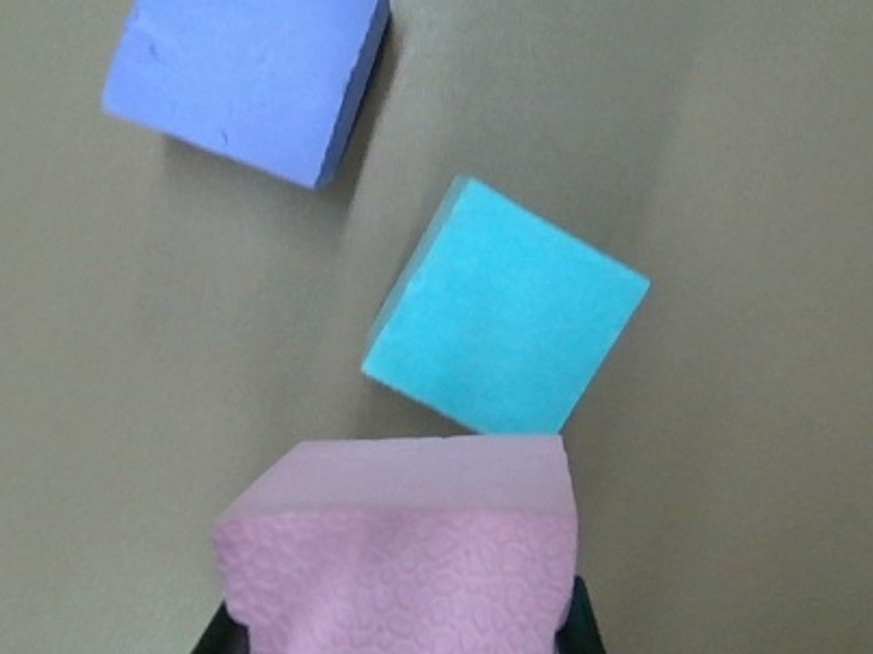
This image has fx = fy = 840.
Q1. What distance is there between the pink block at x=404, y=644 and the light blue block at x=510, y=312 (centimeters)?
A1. 11.3 cm

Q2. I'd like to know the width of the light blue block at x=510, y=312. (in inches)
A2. 2.4 in

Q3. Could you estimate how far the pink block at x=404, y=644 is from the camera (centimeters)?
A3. 13.5 cm

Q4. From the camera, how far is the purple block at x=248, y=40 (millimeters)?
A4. 215 mm

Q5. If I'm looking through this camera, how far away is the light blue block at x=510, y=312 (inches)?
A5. 9.1 in

